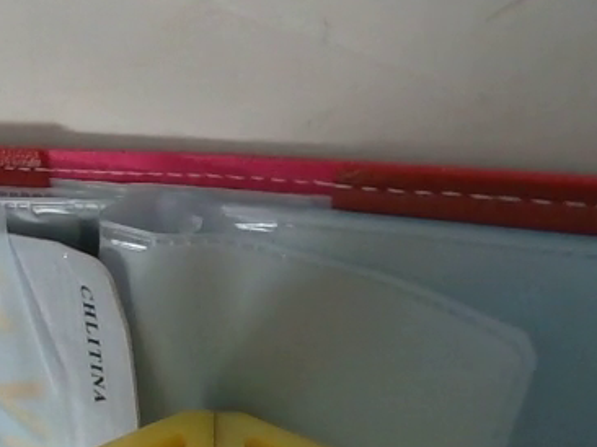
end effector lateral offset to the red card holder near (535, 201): Right: 0.035 m
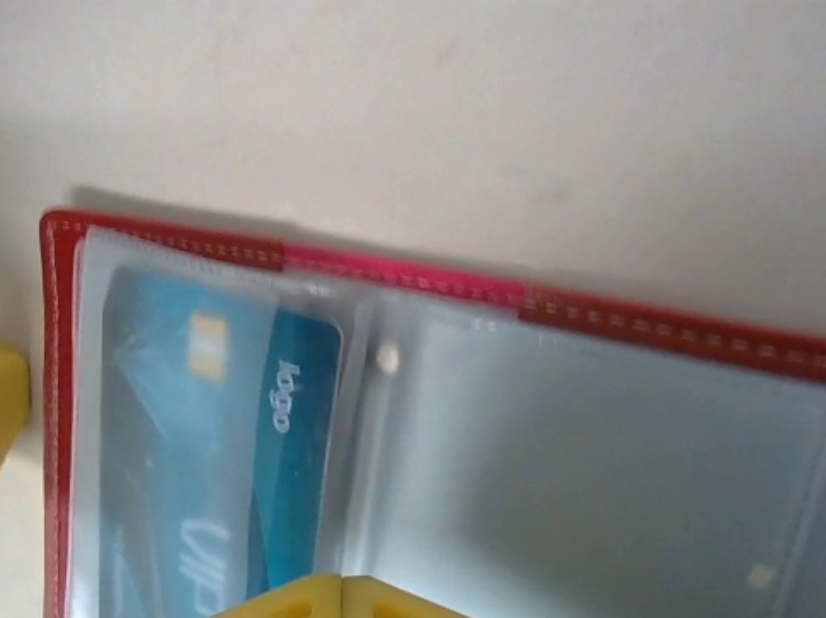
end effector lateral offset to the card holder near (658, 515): Right: 0.046 m
